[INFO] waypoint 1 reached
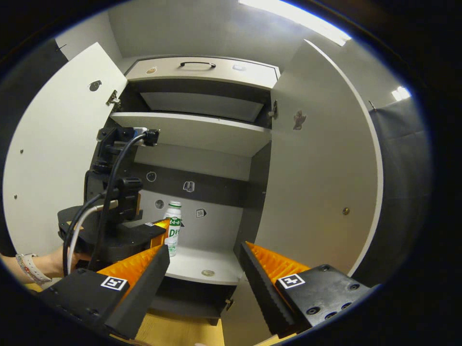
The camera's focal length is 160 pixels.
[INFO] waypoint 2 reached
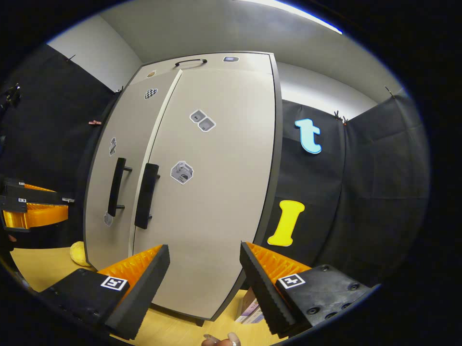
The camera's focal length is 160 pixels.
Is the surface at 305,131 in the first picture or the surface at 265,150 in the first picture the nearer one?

I'd say the surface at 305,131 in the first picture.

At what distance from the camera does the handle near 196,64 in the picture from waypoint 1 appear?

The handle near 196,64 in the picture from waypoint 1 sits about 36.6 cm away.

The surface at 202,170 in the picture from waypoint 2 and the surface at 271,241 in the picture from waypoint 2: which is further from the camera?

The more distant is the surface at 271,241 in the picture from waypoint 2.

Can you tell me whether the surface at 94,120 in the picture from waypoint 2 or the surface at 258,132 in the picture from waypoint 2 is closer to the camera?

The surface at 258,132 in the picture from waypoint 2 is in front.

